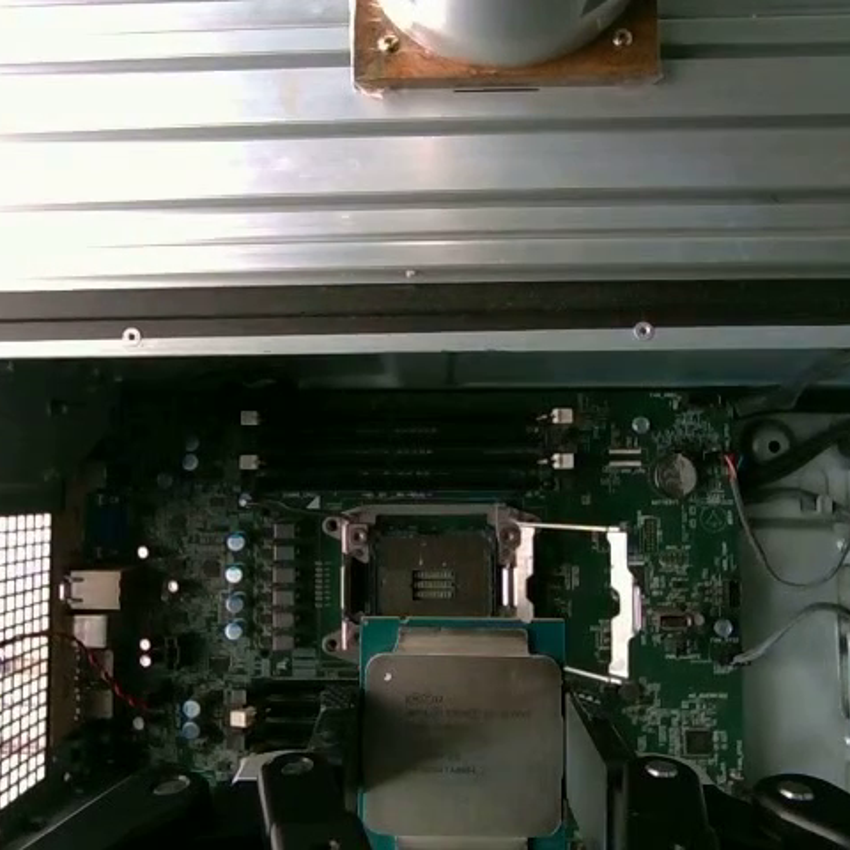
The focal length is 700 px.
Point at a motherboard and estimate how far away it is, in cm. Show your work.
Position in the image: (268, 521)
Opposite edges: (122, 585), (738, 589)
Size in pixels = √((738 - 122)² + (589 - 585)²) = 616 px
Physical size ≈ 28.3 cm
Depth = focal length × physical size / size in pixels = 700 × 28.3 / 616 = 32.2 cm
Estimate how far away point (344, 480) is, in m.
0.334
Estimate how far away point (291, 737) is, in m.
0.321
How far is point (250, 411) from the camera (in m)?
0.322
